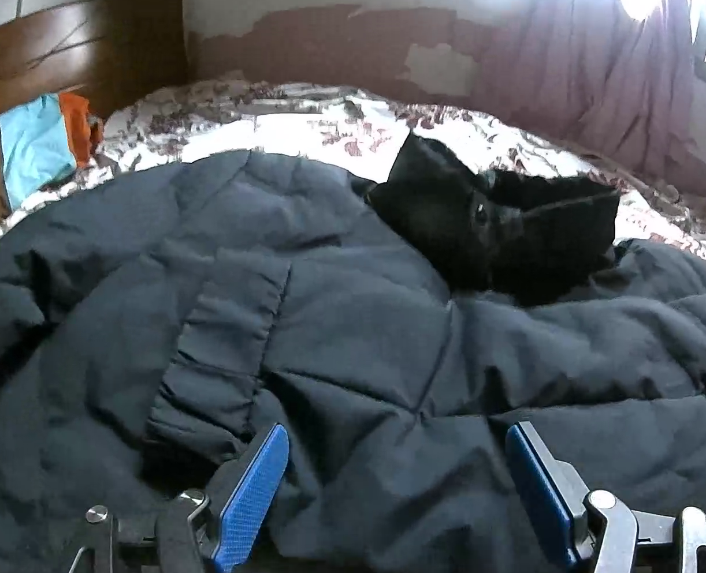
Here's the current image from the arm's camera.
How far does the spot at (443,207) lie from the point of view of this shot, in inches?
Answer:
11.4 inches.
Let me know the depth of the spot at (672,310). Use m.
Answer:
0.154 meters.
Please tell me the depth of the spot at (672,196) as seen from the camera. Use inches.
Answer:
25.4 inches.
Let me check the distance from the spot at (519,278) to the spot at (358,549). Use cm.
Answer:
24.8 centimeters.
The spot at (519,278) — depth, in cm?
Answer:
27.9 centimeters.
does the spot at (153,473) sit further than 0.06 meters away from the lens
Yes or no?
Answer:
Yes.
